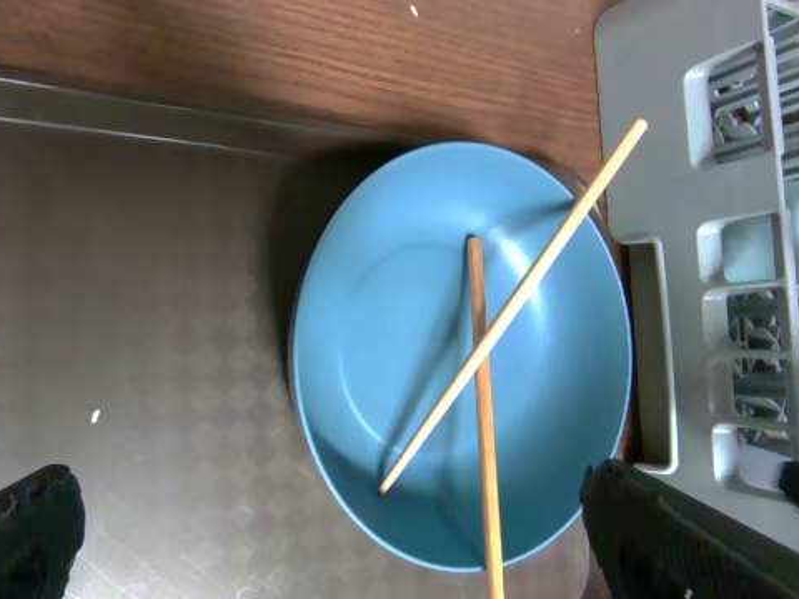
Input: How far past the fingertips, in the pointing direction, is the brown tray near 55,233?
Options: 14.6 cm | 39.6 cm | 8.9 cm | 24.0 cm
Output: 14.6 cm
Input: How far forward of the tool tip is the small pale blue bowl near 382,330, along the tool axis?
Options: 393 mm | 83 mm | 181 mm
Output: 181 mm
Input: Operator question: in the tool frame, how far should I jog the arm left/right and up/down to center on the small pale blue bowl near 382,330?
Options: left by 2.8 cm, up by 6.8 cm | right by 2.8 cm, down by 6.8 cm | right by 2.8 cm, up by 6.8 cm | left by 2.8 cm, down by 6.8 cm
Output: right by 2.8 cm, down by 6.8 cm
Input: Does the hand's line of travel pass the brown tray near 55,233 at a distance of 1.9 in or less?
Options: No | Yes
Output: No
